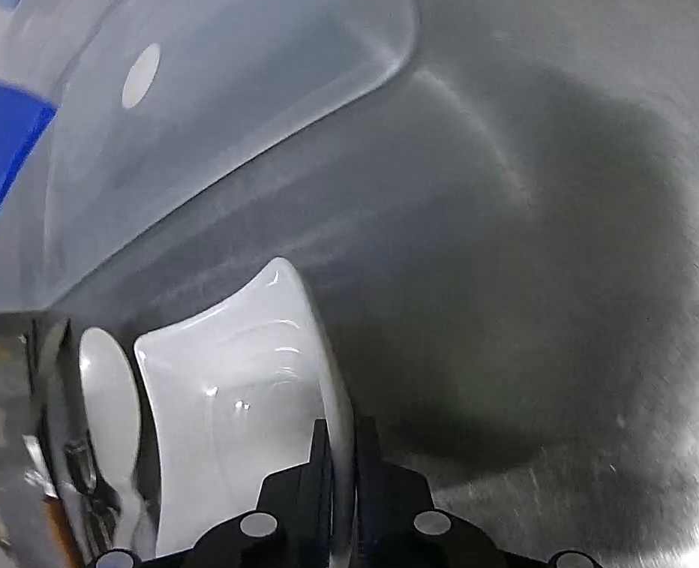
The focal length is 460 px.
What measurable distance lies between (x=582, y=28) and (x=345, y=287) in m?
0.114

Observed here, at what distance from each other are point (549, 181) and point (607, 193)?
1.7 cm

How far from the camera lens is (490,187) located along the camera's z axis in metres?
0.126

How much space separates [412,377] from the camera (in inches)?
5.35

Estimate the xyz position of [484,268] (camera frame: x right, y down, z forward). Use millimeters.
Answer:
(38, -5, 126)

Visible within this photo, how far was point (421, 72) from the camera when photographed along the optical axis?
0.466ft

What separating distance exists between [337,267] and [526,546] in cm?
10.7

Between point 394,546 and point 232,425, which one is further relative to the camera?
point 232,425

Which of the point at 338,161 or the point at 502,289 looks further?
the point at 338,161

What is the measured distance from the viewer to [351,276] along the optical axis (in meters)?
0.151

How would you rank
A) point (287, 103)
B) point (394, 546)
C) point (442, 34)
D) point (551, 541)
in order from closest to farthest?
1. point (394, 546)
2. point (551, 541)
3. point (442, 34)
4. point (287, 103)

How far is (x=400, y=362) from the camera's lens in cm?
13.8

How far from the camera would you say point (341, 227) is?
155mm

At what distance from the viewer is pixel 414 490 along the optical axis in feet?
0.272

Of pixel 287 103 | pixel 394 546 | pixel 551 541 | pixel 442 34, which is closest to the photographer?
pixel 394 546

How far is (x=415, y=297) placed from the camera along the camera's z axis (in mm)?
138

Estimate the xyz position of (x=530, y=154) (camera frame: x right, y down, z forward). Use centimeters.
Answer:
(5.1, -3.7, 11.9)

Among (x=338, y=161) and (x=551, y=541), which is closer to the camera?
(x=551, y=541)

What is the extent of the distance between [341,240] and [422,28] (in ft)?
0.267

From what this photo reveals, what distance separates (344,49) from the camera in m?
0.163

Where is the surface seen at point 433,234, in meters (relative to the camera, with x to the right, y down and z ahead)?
(0.025, -0.015, 0.136)

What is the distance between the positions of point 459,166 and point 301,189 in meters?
0.061

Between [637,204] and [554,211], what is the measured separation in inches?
0.91
